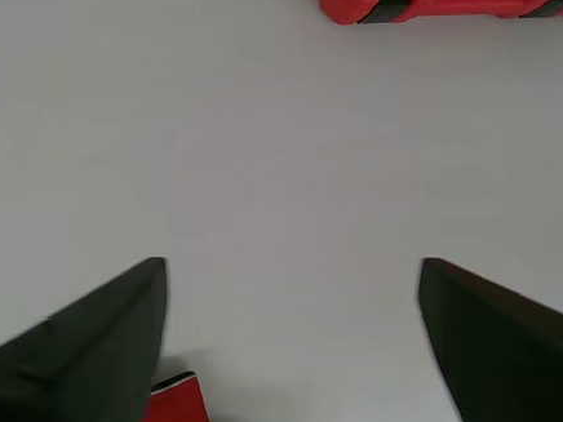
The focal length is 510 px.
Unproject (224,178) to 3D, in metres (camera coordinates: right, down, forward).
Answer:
(-0.050, -0.028, 0.435)

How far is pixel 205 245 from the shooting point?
0.43 metres

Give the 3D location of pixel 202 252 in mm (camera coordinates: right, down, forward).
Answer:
(-68, 35, 425)

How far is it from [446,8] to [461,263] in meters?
0.24

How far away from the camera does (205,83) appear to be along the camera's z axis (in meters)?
0.43

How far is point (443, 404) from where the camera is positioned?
49.2 cm

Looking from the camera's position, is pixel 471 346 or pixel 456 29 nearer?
pixel 471 346

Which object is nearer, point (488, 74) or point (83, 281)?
point (83, 281)

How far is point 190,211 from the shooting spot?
424mm

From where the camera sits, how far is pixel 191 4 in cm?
43.4

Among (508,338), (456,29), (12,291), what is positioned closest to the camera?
(508,338)

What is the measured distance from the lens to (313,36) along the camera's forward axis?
0.47 metres

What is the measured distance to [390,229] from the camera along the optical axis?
0.48 m

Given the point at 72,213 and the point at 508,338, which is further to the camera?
the point at 72,213

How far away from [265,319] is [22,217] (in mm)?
216

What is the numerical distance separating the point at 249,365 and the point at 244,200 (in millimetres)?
141

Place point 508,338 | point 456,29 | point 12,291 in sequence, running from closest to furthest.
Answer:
point 508,338 → point 12,291 → point 456,29

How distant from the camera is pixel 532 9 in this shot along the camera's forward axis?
0.48 m

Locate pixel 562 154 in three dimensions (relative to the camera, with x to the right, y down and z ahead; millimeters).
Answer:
(297, -61, 551)

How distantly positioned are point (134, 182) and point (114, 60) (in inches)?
4.14

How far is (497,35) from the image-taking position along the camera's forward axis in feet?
1.75

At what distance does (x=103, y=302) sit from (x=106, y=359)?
1.1 centimetres

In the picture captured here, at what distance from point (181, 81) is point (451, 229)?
292 mm
